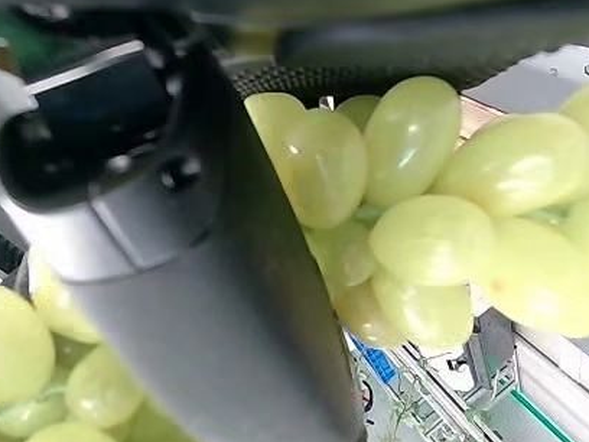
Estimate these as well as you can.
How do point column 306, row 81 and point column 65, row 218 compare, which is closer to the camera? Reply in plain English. The nearer to the camera, of point column 306, row 81 and point column 65, row 218, is point column 65, row 218.
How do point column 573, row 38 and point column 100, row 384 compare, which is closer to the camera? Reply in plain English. The nearer to the camera, of point column 573, row 38 and point column 100, row 384, is point column 573, row 38.
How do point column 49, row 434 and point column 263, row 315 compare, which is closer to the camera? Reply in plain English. The nearer to the camera, of point column 49, row 434 and point column 263, row 315, is point column 263, row 315.
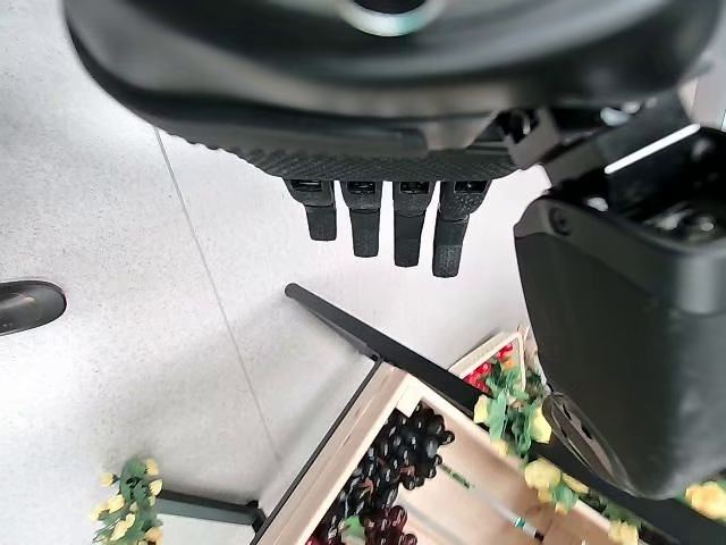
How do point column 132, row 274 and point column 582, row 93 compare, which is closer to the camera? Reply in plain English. The nearer to the camera, of point column 132, row 274 and point column 582, row 93, is point column 582, row 93.
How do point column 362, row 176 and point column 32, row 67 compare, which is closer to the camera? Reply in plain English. The nearer to the camera, of point column 362, row 176 and point column 32, row 67, is point column 362, row 176.
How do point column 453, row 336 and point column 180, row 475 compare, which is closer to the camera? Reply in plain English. The nearer to the camera, of point column 453, row 336 and point column 180, row 475, is point column 180, row 475.
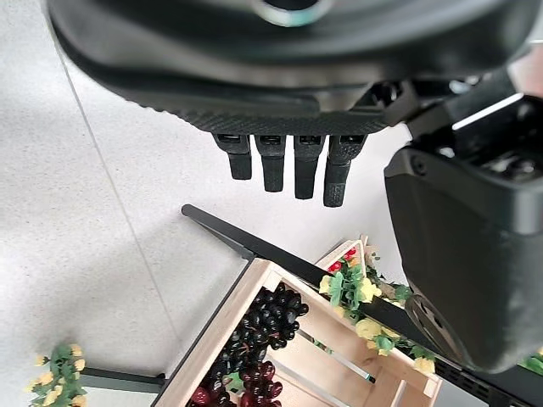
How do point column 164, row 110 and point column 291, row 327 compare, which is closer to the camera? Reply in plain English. The nearer to the camera, of point column 164, row 110 and point column 291, row 327, is point column 164, row 110.
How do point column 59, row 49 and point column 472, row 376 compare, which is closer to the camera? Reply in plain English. The nearer to the camera, of point column 59, row 49 and point column 472, row 376, is point column 472, row 376.
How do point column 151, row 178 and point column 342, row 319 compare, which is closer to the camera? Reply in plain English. The nearer to the camera, of point column 151, row 178 and point column 342, row 319, is point column 342, row 319.
